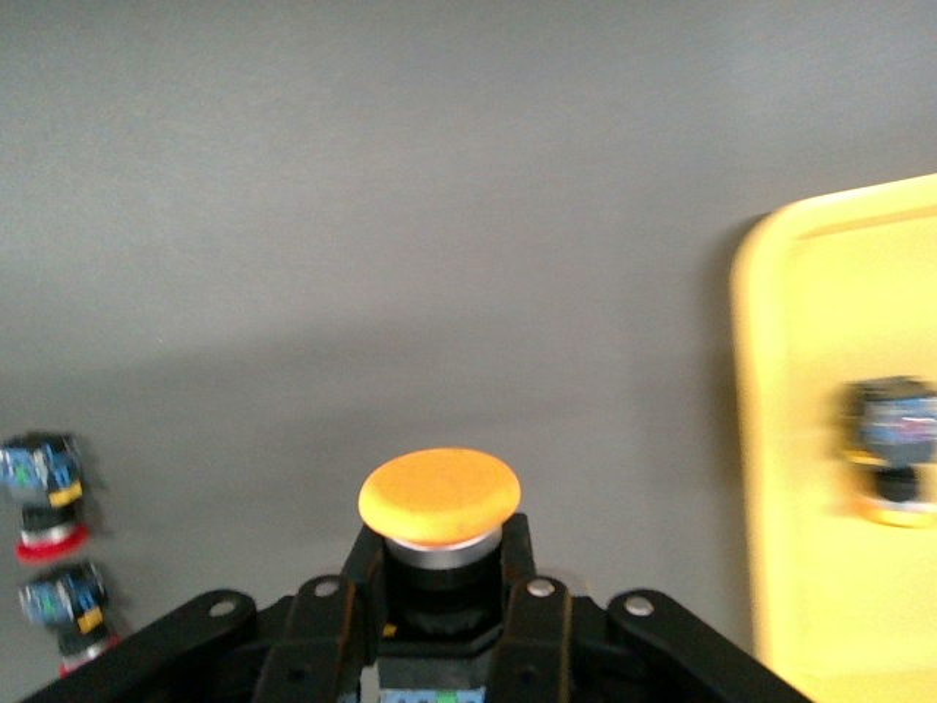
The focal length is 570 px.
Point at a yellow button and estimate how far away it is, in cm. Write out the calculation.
Pixel: (439, 495)
Edges: (359, 499), (520, 499)
Size in the image = 520 - 359 = 161 px
Physical size ≈ 4.0 cm
Distance from the camera = focal length · physical size / size in the image = 570 · 4.0 / 161 = 14.2 cm
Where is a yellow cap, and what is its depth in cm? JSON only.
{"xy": [893, 447], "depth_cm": 28.4}
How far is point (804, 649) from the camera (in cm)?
36.4
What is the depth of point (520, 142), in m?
0.29
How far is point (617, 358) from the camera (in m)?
0.32
